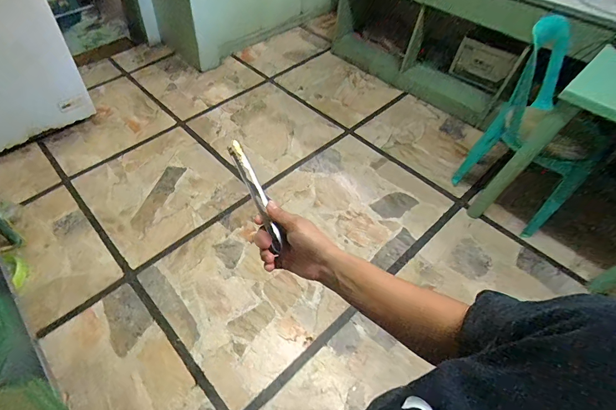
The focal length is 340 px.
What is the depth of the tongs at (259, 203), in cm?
50.9
